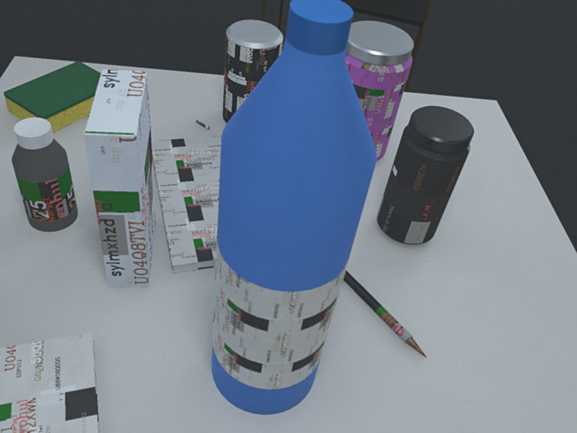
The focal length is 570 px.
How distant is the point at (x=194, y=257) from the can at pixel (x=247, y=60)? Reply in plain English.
Close to 9.6 in.
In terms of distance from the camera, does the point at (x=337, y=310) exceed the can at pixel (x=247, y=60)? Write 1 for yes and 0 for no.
0
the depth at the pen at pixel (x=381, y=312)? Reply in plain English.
20.6 in, roughly.
